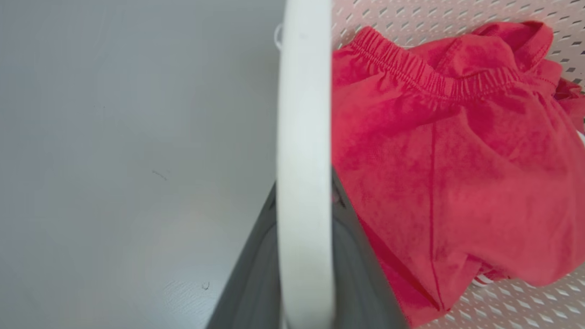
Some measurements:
Of the two, the point at x=385, y=35 and the garment at pixel x=465, y=159, which is closest to the camera?
Answer: garment at pixel x=465, y=159
Please tell me the depth of the point at x=481, y=119 as seen from the camera. In mm, please. Digits only.
Answer: 135
Estimate, in the real 3D scene, the distance from the garment at pixel x=465, y=159 to the point at x=476, y=114. In mm, please. Digits only.
Answer: 32
